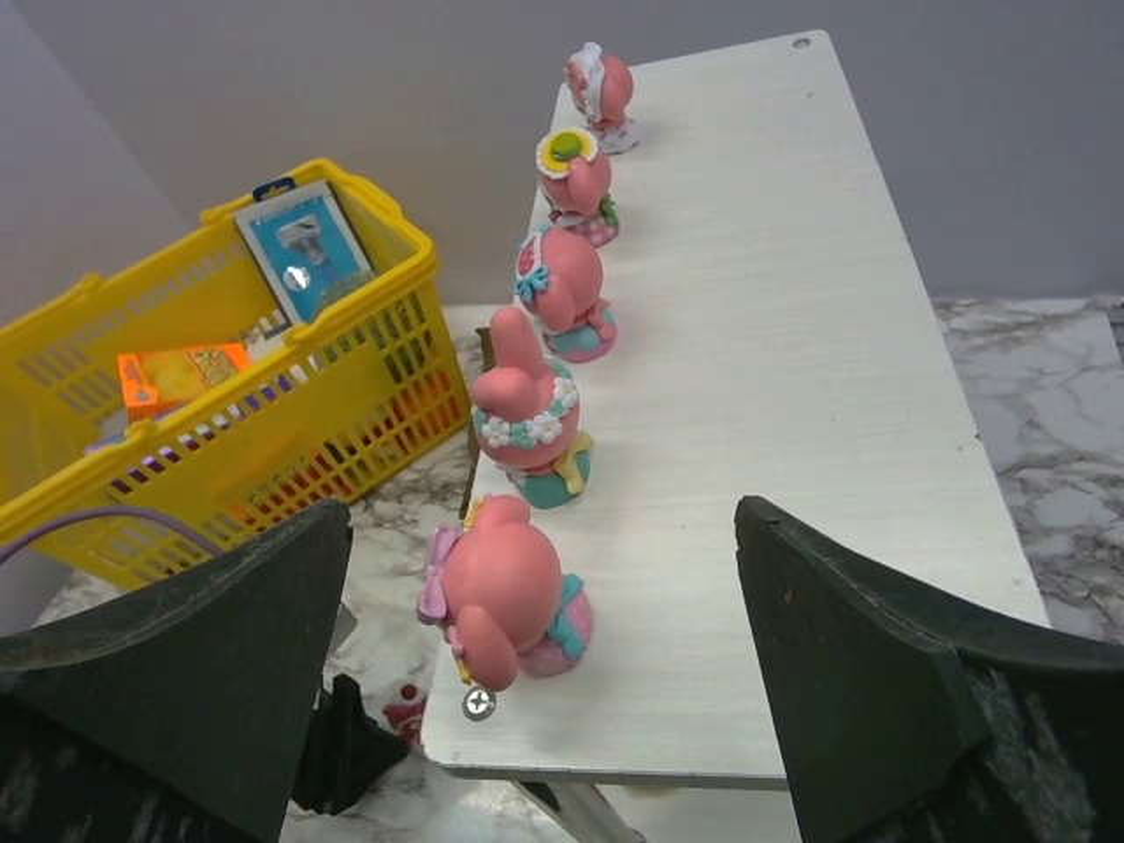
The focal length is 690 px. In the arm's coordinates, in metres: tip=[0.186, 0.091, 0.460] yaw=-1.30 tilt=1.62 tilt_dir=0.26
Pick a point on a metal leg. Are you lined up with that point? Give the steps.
Metal leg: pixel (580, 808)
Going straight down, the gripper lands at: (626, 695)
Gap right in the image ≈ -0.050 m
Gap up in the image ≈ 0.006 m, after correcting for the viewing angle (in raw pixels, the point is below the landing spot)
Image right, in the arm's axes = (cos(yaw), sin(yaw)) = (cos(-1.30), sin(-1.30)) = (0.267, -0.964)
Image up, in the arm's axes = (-sin(yaw), cos(yaw)) = (0.964, 0.267)
Move = gap right × image right + gap up × image up = -0.050 × (0.267, -0.964) + 0.006 × (0.964, 0.267) = (-0.008, 0.050) m
Goal = tip + move = (0.186, 0.091) + (-0.008, 0.050) = (0.178, 0.141) m
Distance to move = √((-0.008)² + 0.050²) = 0.051 m
Lined up (within 0.02 m)? 0.051 ≥ 0.02, so no
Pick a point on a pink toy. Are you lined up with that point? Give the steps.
Pink toy: pixel (513, 615)
Going straight down, the gripper lands at: (626, 695)
Gap right in the image ≈ -0.024 m
Gap up in the image ≈ 0.008 m
Image right, in the arm's axes = (cos(yaw), sin(yaw)) = (cos(-1.30), sin(-1.30)) = (0.267, -0.964)
Image up, in the arm's axes = (-sin(yaw), cos(yaw)) = (0.964, 0.267)
Move = gap right × image right + gap up × image up = -0.024 × (0.267, -0.964) + 0.008 × (0.964, 0.267) = (0.001, 0.025) m
Goal = tip + move = (0.186, 0.091) + (0.001, 0.025) = (0.187, 0.116) m
Distance to move = √(0.001² + 0.025²) = 0.025 m
Lined up (within 0.02 m)? 0.025 ≥ 0.02, so no
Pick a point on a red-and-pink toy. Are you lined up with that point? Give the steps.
Red-and-pink toy: pixel (599, 79)
Going straight down, the gripper lands at: (626, 695)
Gap right in the image ≈ 0.019 m, after correcting for the viewing angle (in raw pixels, the point is left of the landing spot)
Gap up in the image ≈ 0.340 m
Image right, in the arm's axes = (cos(yaw), sin(yaw)) = (cos(-1.30), sin(-1.30)) = (0.267, -0.964)
Image up, in the arm's axes = (-sin(yaw), cos(yaw)) = (0.964, 0.267)
Move = gap right × image right + gap up × image up = 0.019 × (0.267, -0.964) + 0.340 × (0.964, 0.267) = (0.333, 0.072) m
Goal = tip + move = (0.186, 0.091) + (0.333, 0.072) = (0.519, 0.163) m
Distance to move = √(0.333² + 0.072²) = 0.341 m
Lined up (within 0.02 m)? 0.341 ≥ 0.02, so no
